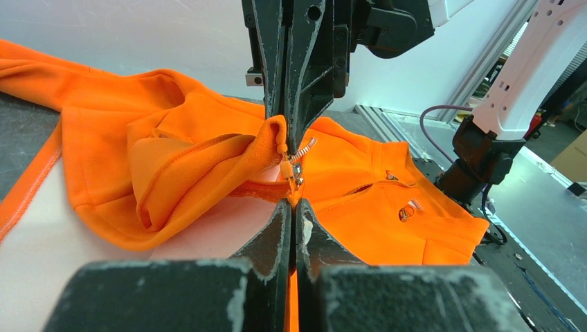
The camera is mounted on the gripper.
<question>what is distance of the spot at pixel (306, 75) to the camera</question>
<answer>That's 19 centimetres.</answer>
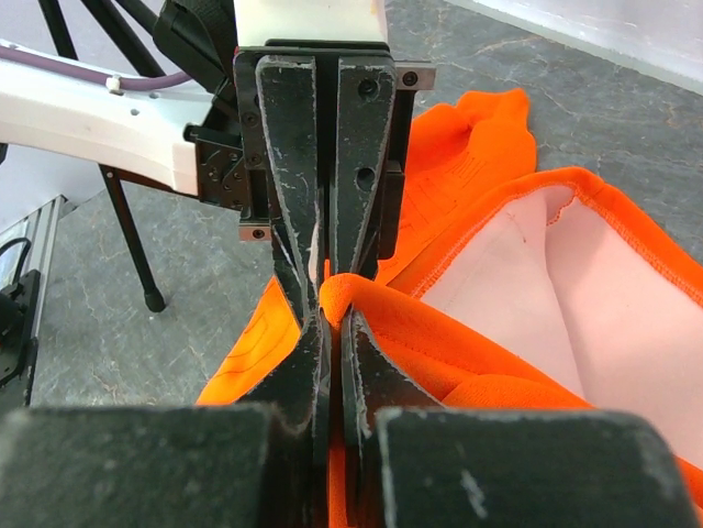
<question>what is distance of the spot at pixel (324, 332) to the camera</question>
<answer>That's 12 centimetres.</answer>
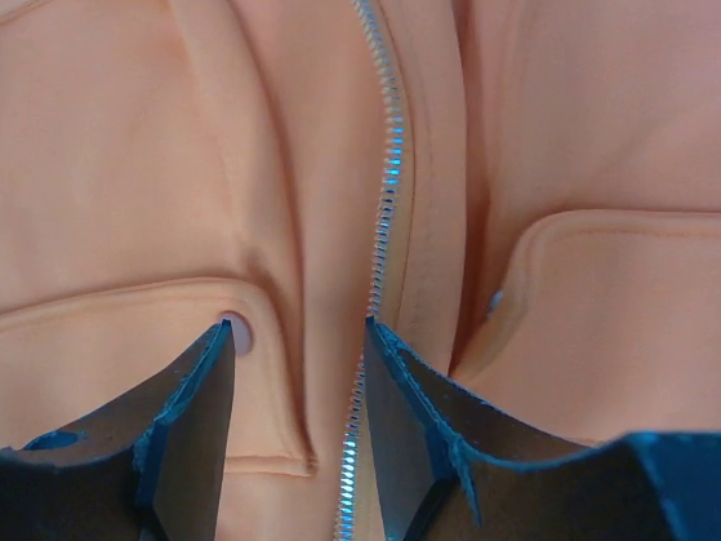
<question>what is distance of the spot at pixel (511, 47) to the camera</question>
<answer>That's 16 centimetres.</answer>
